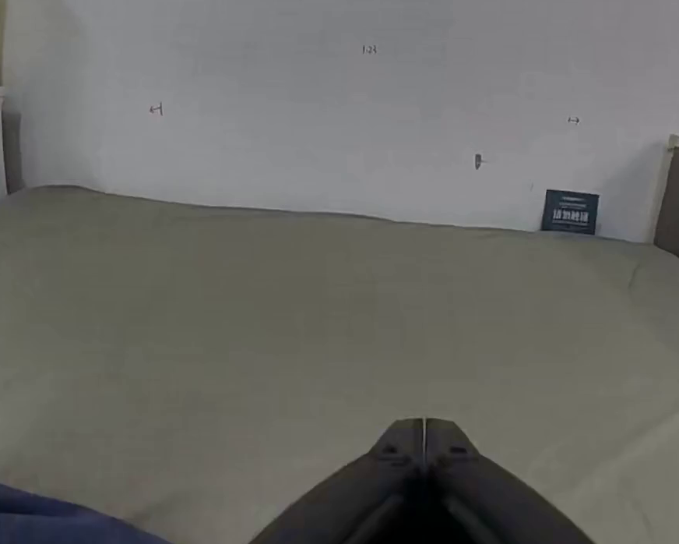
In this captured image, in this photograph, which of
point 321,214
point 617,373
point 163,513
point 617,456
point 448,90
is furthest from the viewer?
point 321,214

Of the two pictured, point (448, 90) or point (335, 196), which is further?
point (335, 196)

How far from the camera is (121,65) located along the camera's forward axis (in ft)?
3.96

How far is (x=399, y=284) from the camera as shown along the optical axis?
2.688 feet

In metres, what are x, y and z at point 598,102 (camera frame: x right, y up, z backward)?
(0.732, 0.486, -1.053)

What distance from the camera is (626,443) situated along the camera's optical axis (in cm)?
40.8

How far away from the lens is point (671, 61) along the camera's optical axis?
958 millimetres

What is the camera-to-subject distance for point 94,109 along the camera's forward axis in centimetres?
127.2

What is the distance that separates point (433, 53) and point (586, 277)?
0.71 metres

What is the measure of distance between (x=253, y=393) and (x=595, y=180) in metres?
1.14

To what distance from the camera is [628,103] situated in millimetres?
1036

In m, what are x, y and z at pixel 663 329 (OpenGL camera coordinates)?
(0.545, -0.112, -0.615)

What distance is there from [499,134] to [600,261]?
1.499ft

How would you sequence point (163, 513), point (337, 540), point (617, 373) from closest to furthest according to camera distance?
point (337, 540), point (163, 513), point (617, 373)

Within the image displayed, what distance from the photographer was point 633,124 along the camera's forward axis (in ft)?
3.46

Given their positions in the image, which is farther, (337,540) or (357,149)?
(357,149)

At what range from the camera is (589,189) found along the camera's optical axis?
115.3cm

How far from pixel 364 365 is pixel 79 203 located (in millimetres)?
1063

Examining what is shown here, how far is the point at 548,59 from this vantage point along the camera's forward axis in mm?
1034

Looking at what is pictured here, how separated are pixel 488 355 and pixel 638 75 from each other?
103.7 centimetres

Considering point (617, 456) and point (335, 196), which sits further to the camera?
point (335, 196)

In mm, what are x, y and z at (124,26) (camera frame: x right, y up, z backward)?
(-713, 733, -1162)

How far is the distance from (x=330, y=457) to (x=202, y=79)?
1.14m
